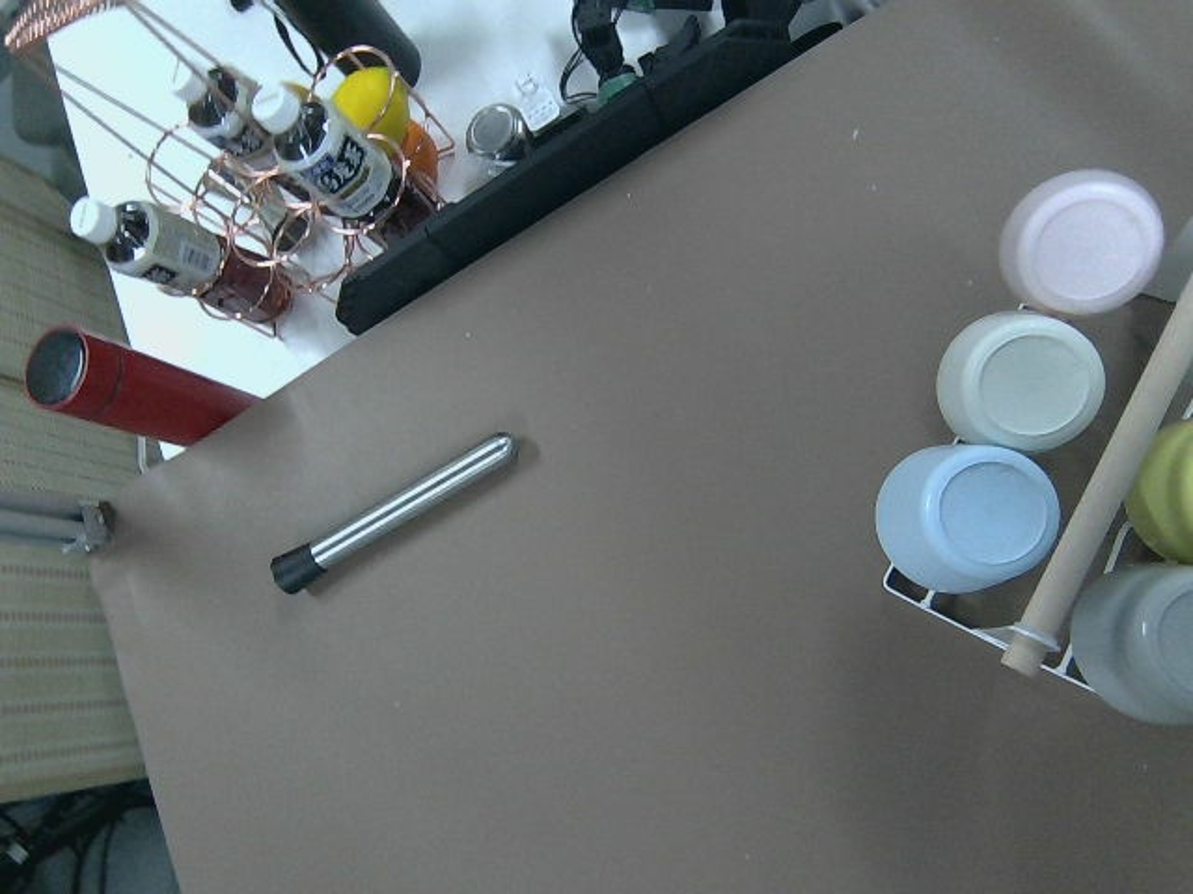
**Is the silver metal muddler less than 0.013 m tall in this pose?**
no

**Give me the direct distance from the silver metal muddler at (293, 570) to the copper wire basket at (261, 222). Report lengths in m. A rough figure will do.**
0.36 m

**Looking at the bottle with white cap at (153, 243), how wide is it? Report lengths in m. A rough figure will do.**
0.06 m

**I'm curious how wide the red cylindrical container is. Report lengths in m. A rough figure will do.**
0.06 m

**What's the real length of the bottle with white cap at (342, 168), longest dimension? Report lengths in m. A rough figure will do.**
0.13 m

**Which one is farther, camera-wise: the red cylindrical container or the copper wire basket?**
the copper wire basket

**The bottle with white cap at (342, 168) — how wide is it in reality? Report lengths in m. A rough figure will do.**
0.06 m

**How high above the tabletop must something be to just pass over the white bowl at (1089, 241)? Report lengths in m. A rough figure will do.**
0.17 m

